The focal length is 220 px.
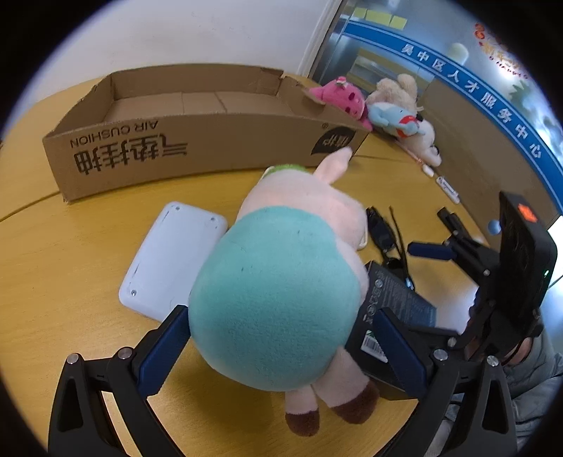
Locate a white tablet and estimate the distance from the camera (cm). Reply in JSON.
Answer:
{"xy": [172, 257], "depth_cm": 14.6}

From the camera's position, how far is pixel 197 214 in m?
0.17

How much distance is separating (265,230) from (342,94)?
0.57m

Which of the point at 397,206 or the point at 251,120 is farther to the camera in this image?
the point at 397,206

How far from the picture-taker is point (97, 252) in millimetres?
144

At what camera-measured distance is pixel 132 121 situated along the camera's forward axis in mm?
131

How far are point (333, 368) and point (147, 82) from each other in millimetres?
565

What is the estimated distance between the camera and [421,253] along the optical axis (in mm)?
213

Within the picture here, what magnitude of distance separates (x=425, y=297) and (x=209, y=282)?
0.27 metres

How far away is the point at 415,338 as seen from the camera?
7.4cm

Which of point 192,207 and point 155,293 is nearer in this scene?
point 155,293

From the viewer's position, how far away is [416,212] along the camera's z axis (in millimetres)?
361

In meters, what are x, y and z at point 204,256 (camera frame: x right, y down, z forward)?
(-0.059, 0.010, 0.156)

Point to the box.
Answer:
[394, 309]

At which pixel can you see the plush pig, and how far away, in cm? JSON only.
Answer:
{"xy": [282, 281], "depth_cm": 9.4}

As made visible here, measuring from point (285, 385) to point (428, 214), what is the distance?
443 mm

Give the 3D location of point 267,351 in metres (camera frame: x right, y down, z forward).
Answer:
(-0.007, 0.049, 0.090)

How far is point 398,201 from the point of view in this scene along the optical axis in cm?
35.5

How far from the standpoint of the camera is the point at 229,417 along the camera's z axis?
0.367 feet

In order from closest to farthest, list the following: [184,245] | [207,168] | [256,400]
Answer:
[256,400]
[184,245]
[207,168]
